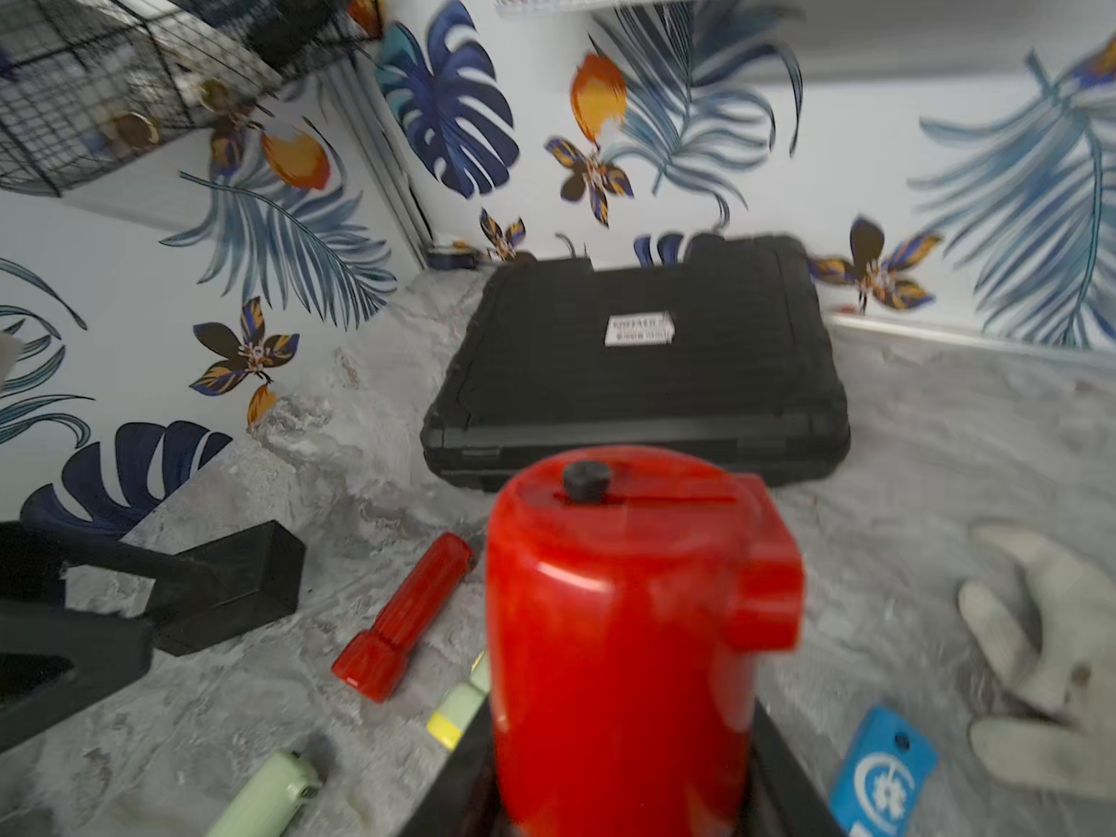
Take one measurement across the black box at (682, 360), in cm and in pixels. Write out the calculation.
True size: about 35.4 cm
Endpoints: (449, 365), (832, 357)
Apparent size = sqrt((832 - 449)^2 + (365 - 357)^2) = 383 px
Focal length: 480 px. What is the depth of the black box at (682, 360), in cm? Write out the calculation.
Depth = focal length * true size / apparent size = 480 * 35.4 / 383 = 44.4 cm
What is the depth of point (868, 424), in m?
0.45
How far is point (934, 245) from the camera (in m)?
0.50
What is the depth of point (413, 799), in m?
0.06
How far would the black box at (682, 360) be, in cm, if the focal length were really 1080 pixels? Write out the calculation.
Depth = focal length * true size / apparent size = 1080 * 35.4 / 383 = 99.8 cm
